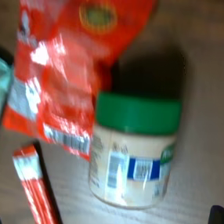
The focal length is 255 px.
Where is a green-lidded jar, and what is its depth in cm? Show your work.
Pixel: (133, 153)
Edge pixels: (124, 207), (140, 98)
Size in the image = sqrt((140 - 124)^2 + (207 - 98)^2) = 110 px
Actual size: about 8.0 cm
Distance = focal length * actual size / size in the image = 255 * 8.0 / 110 = 18.5 cm
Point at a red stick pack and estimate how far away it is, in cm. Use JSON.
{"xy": [43, 207], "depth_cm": 27.8}
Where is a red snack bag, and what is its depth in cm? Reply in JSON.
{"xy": [63, 78], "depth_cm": 20.6}
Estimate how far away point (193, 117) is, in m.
0.222
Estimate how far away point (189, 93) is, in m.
0.219
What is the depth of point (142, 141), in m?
0.176
